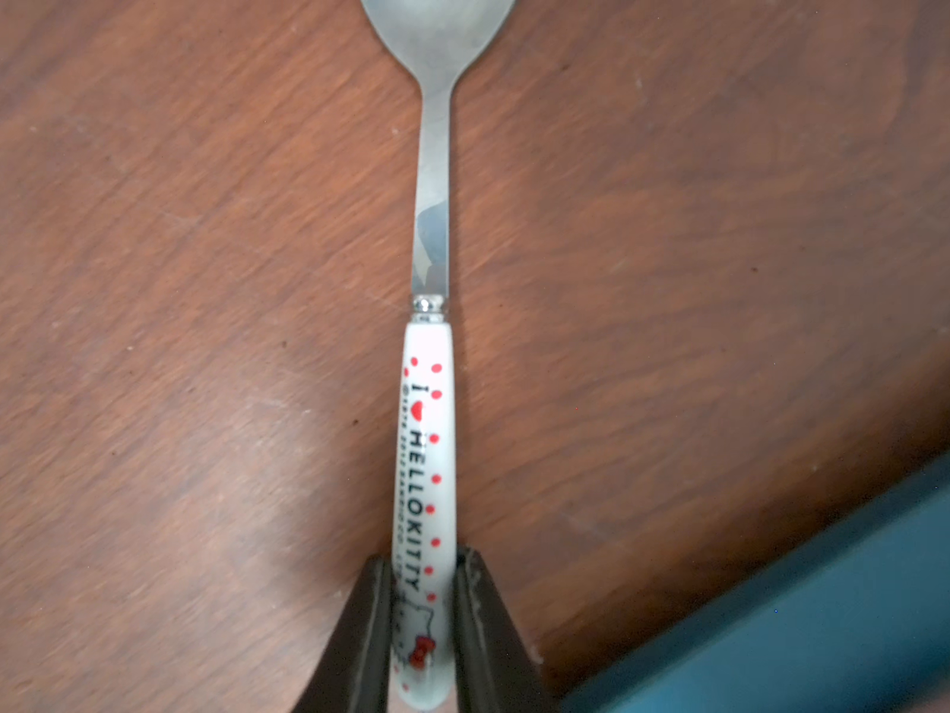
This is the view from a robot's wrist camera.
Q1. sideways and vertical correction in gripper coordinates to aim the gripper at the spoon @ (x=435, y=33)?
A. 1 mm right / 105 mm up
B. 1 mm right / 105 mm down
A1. A

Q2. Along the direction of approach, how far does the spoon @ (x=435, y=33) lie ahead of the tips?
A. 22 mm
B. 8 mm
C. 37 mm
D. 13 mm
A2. C

